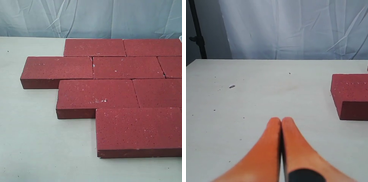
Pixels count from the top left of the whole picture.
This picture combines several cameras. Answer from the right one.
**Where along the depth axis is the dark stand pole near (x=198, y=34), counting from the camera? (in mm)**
I'd estimate 689 mm.

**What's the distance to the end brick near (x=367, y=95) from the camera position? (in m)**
Looks like 0.384 m.

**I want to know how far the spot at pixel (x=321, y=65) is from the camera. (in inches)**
Maybe 25.1 in.

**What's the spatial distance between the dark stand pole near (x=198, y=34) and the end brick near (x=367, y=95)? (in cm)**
About 60.5 cm.

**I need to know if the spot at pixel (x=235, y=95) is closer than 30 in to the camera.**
Yes

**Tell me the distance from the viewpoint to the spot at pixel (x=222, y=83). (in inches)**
21.8 in, roughly.

